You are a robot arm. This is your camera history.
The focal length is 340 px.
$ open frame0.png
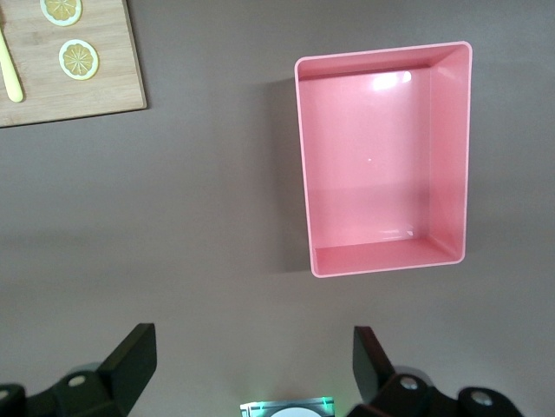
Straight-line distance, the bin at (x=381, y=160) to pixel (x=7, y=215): 66.9 cm.
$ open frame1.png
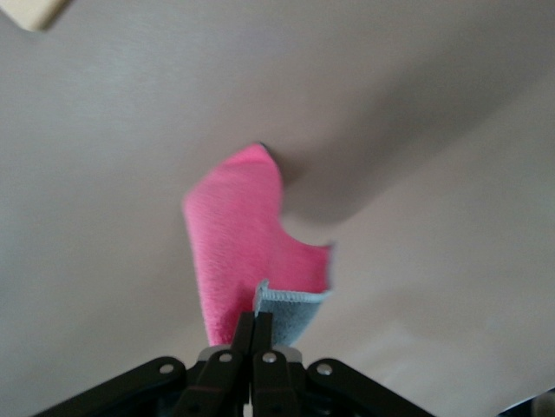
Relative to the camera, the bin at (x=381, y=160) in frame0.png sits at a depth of 57.7 cm.
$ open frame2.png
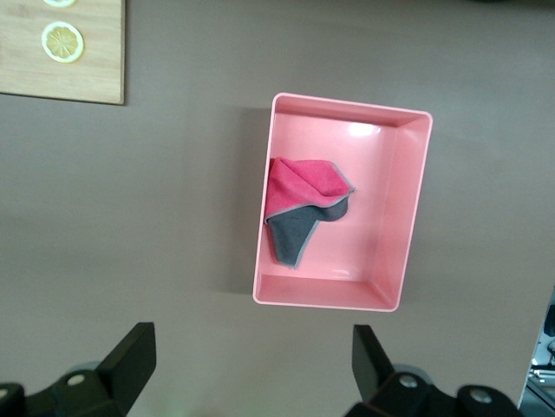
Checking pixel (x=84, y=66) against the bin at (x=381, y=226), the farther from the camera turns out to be the bin at (x=381, y=226).
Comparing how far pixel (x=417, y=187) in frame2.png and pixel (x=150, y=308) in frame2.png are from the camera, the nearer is pixel (x=417, y=187) in frame2.png.
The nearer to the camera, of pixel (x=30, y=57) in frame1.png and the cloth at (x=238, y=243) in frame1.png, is the cloth at (x=238, y=243) in frame1.png.
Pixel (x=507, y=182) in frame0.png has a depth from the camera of 59.1 cm.
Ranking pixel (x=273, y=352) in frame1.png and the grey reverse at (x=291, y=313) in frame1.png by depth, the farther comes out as the grey reverse at (x=291, y=313) in frame1.png.
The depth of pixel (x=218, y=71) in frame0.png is 54.0 cm.
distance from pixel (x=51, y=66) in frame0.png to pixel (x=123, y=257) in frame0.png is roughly 33.3 cm
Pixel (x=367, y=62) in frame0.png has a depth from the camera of 49.9 cm.
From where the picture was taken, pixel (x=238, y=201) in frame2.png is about 60.0 cm away.
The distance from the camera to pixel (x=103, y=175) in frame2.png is 57.0 cm.
